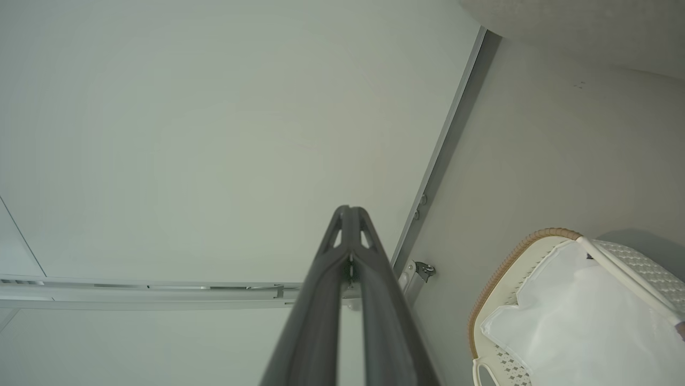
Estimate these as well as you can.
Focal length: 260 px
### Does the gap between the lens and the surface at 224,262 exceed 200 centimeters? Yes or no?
no

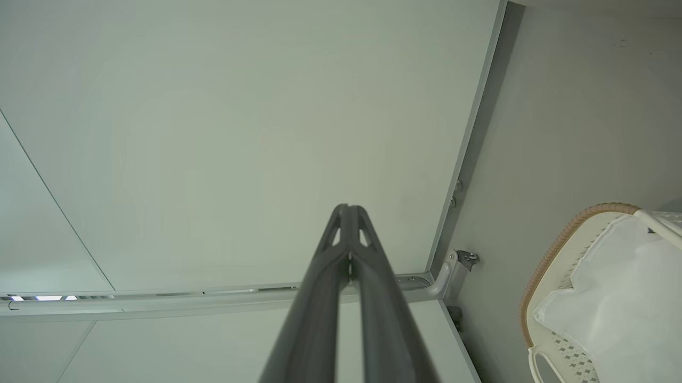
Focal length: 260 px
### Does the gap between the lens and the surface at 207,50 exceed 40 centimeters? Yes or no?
yes

